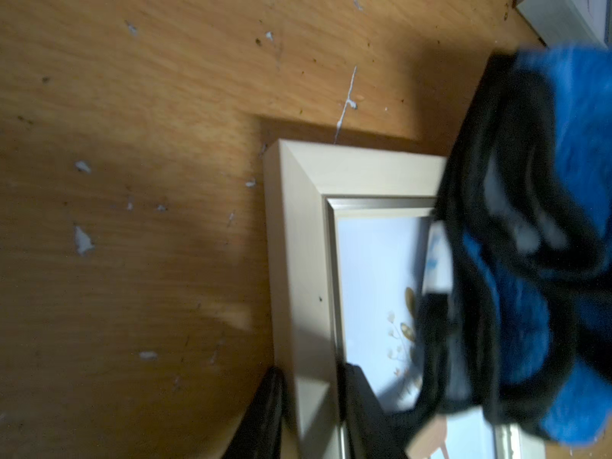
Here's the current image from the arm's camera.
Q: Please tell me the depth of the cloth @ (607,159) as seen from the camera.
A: Roughly 9.4 centimetres.
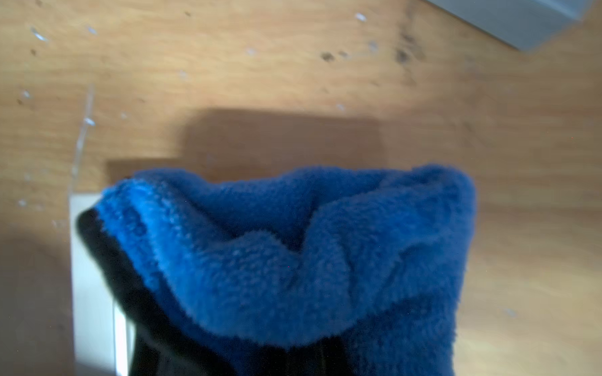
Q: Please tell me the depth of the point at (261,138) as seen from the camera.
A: Roughly 11.2 centimetres.
